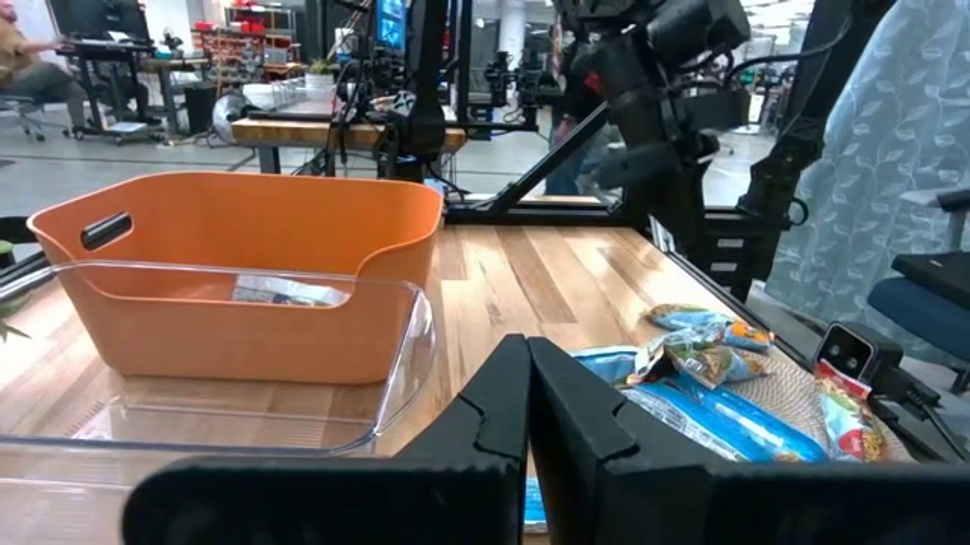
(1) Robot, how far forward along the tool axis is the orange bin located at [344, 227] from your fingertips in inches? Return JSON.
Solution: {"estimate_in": 15.7}
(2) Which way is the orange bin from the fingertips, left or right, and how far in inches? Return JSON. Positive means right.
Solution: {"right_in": -6.4}
